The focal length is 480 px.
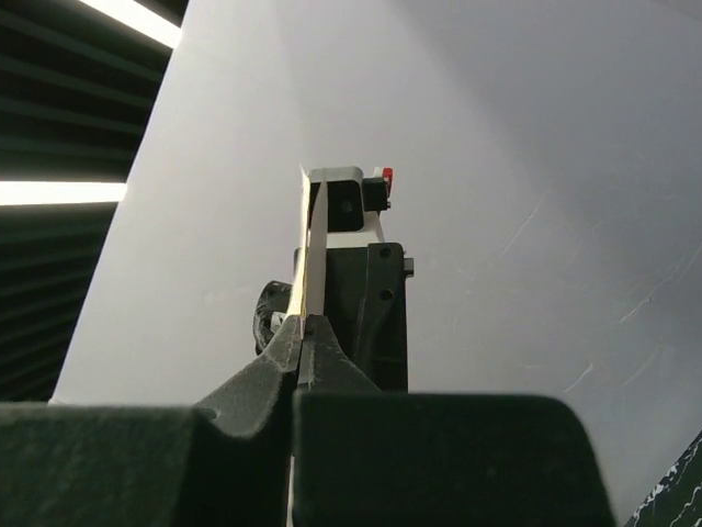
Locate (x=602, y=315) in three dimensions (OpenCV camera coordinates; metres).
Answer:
(0.356, 0.074, 0.686)

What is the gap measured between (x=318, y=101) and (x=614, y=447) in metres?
0.676

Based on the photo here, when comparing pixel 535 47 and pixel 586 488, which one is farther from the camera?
pixel 535 47

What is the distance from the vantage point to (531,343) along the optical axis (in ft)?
2.338

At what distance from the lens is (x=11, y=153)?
1.984 meters

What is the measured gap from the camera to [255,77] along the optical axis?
73.9cm

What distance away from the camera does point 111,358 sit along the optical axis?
0.884 meters

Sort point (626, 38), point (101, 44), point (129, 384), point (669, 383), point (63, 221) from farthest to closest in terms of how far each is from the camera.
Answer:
point (63, 221) > point (101, 44) > point (129, 384) > point (669, 383) > point (626, 38)

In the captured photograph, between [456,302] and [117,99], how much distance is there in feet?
7.175

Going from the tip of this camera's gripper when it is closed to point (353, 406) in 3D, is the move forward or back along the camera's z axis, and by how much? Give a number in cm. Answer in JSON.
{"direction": "back", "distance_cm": 11.4}

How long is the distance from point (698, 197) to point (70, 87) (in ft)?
7.579

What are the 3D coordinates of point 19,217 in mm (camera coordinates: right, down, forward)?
(-1641, -225, 2262)

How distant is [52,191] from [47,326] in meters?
1.014

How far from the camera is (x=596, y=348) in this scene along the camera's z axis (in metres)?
0.695

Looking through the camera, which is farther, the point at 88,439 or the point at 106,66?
the point at 106,66

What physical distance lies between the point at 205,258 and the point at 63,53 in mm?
1753

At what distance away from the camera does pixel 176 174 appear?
2.607ft

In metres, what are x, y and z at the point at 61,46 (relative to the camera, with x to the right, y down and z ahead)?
(-1.199, -0.898, 1.908)

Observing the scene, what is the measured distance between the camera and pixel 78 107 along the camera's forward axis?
2153 millimetres

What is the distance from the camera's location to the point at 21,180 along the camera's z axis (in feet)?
6.654

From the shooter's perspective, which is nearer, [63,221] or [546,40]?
[546,40]

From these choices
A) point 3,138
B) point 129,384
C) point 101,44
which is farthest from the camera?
point 101,44

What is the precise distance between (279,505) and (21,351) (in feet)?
10.770

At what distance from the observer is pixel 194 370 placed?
2.779ft

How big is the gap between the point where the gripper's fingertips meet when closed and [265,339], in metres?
0.259

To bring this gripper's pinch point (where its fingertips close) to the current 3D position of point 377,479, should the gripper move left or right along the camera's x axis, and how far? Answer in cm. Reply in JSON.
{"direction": "right", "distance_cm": 1.6}

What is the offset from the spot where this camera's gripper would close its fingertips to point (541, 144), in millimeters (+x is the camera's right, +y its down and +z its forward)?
(277, -183, 520)
